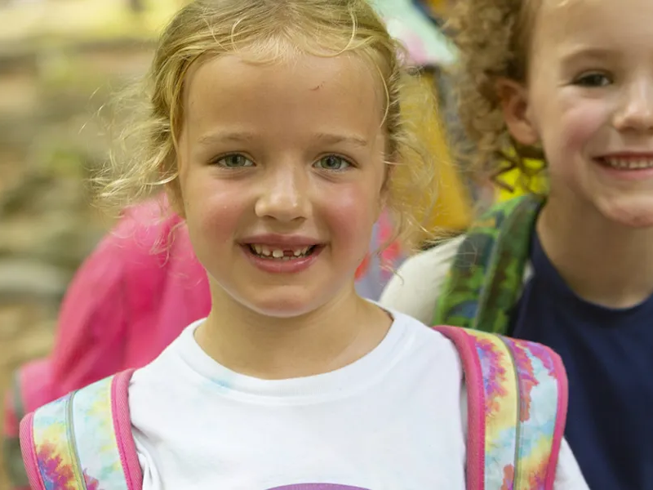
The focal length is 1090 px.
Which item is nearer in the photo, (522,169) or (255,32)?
(255,32)

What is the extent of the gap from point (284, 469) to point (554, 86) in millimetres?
669

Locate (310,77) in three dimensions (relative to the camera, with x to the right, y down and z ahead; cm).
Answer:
(-2, -18, 115)

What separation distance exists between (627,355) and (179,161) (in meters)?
0.69

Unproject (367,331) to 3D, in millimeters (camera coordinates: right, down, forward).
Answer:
(49, 103, 1297)

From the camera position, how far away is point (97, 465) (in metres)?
1.20

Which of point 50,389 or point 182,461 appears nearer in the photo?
point 182,461

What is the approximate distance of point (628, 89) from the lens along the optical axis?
1440 mm

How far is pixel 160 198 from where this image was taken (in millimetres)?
1484

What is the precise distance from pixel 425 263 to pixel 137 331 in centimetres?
53

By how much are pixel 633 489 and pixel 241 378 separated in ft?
1.99

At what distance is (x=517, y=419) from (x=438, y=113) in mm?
1081

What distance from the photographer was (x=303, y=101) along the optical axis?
1153 millimetres

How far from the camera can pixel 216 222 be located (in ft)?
3.89

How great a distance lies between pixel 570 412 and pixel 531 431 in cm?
28

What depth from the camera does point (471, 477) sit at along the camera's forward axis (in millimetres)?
1208

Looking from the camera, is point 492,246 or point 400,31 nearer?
point 492,246

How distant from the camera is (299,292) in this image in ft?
3.96

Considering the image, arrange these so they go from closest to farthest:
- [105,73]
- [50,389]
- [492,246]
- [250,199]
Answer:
[250,199] → [492,246] → [50,389] → [105,73]

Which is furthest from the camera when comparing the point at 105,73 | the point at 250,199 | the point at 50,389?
the point at 105,73

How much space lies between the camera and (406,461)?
1196mm

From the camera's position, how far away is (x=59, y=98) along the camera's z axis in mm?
9072

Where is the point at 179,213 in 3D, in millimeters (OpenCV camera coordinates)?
(-176, -38, 1325)
